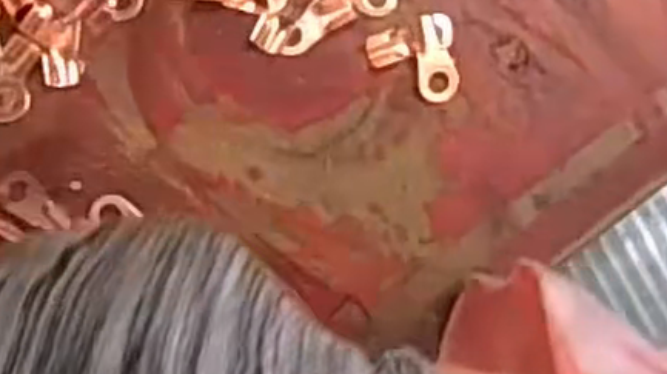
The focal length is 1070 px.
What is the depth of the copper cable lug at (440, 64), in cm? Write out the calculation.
Endpoints: (433, 13), (439, 104)
Physical span ≈ 2.6 cm
Span in pixels = √((439 - 433)² + (104 - 13)²) = 91 px
Distance from the camera = focal length · physical span / span in pixels = 1070 · 2.6 / 91 = 30.6 cm
